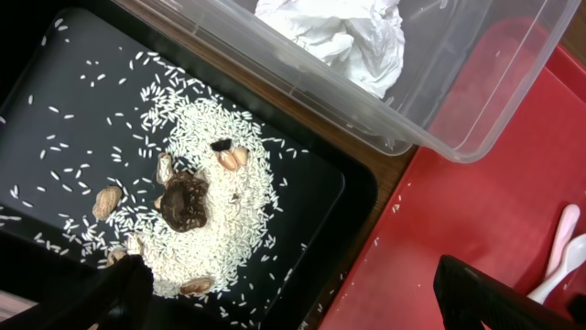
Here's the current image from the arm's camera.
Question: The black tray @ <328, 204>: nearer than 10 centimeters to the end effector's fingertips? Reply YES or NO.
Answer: NO.

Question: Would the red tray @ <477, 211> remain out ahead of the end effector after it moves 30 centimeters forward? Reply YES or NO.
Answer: NO.

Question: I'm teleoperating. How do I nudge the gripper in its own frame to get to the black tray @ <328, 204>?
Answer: 3.1 centimeters to the right; 7.5 centimeters down; 15.1 centimeters forward.

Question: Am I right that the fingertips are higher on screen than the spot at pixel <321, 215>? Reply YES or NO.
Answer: NO.

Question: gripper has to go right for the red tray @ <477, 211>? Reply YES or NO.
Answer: YES.

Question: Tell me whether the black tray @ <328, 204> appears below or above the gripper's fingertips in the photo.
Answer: Above.

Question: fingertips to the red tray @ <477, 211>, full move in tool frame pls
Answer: 18.9 centimeters to the right; 10.3 centimeters down; 18.2 centimeters forward.

